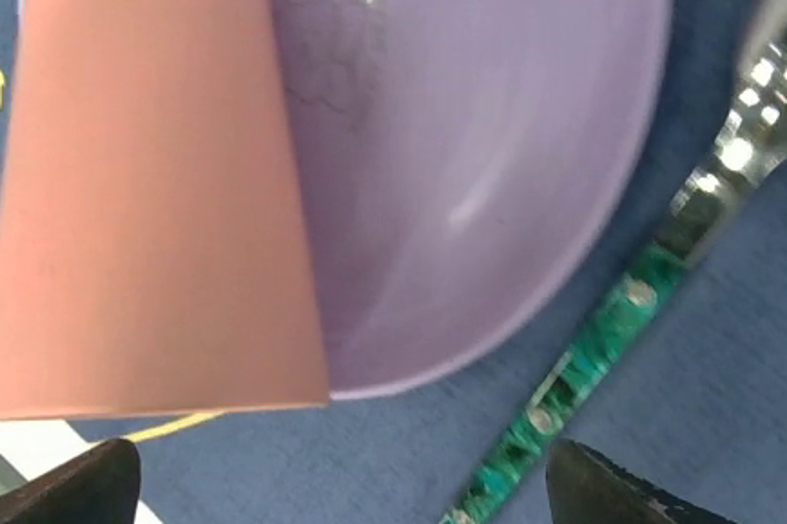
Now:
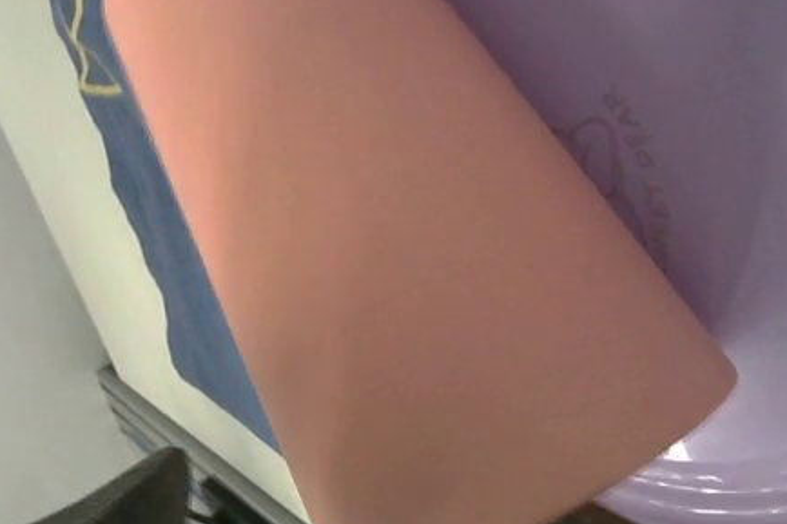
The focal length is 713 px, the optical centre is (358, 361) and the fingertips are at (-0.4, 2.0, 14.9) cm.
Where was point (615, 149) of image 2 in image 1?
[362, 30]
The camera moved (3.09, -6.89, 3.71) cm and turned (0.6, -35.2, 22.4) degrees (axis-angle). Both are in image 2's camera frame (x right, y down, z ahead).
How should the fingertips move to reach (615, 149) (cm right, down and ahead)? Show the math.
In image 1: (362, 30)
Lens distortion: small
Corrected for the turn = (362, 30) rotated by (-0.6, 35.2, -22.4) degrees = (687, -78)
Shift in y = -78 - 149 = -227 px
Pixels from centre = -78 - 361 = -439 px
Depth = (focal length × move down - pixels from centre × move ahead) / shift = (713 × (-6.89) - (-439) × 3.71) / (-227) = (-4912.57 - (-1628.69)) / (-227) = -3283.88 / (-227) = 14.5 cm
Right of the camera = (x - centre x) × depth / focal length = (615 - 358) × 14.5 / 713 = 5.2 cm
Down from the camera = (y - centre y) × depth / focal length = (149 - 361) × 14.5 / 713 = -4.3 cm
Offset = (right, down, depth) - fingertips = (5.2, -4.3, 14.5) - (-0.4, 2.0, 14.9) = (5.6, -6.3, -0.4) cm
Between the fingers? no
